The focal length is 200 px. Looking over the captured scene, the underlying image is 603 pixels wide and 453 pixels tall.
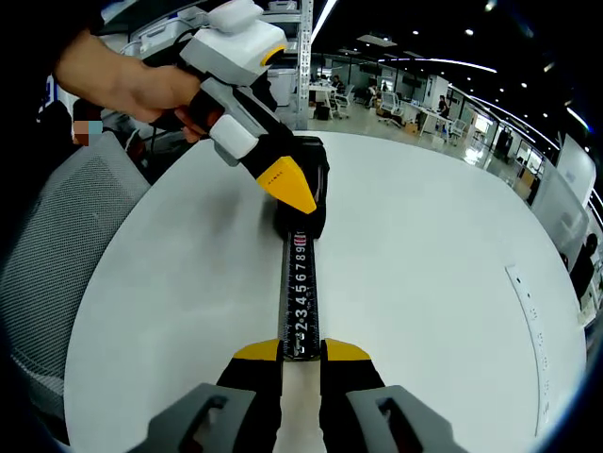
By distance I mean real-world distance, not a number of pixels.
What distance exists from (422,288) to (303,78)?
992mm

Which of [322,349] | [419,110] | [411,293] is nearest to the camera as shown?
[322,349]

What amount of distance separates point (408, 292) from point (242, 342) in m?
0.134

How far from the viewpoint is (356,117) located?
3.310 metres

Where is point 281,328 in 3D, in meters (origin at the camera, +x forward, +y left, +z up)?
(0.125, 0.015, -0.060)

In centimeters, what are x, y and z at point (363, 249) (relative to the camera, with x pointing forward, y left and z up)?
(17.6, -5.4, -0.8)

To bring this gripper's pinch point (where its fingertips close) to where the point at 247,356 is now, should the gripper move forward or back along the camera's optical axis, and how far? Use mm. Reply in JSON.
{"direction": "back", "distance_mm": 46}

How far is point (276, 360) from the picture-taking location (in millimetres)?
79

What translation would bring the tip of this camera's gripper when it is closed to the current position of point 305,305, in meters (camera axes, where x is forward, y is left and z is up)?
(0.002, 0.003, 0.019)

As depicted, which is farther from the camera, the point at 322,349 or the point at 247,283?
the point at 247,283

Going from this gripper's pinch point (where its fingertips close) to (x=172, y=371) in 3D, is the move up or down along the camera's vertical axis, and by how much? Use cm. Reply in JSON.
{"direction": "down", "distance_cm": 2.8}

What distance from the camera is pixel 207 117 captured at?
0.108m

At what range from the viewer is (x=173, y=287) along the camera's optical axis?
0.453 ft

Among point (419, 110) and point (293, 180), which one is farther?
point (419, 110)

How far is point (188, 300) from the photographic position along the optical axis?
0.435 ft

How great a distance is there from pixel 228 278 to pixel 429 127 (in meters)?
4.548

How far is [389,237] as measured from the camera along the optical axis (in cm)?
18.8

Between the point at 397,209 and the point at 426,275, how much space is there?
0.095m

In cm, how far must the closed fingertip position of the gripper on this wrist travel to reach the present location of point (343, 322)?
2.5

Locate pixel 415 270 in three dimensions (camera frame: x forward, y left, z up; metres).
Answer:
(0.162, -0.103, -0.027)

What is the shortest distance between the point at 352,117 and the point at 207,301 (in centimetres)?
411.3

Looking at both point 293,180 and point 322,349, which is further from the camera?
point 293,180

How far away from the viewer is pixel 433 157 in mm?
385

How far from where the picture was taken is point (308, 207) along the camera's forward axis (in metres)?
0.149

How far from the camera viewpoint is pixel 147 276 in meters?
0.142

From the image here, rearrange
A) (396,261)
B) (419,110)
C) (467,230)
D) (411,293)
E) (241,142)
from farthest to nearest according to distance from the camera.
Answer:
(419,110) → (467,230) → (396,261) → (411,293) → (241,142)

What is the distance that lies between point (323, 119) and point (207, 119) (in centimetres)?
366.4
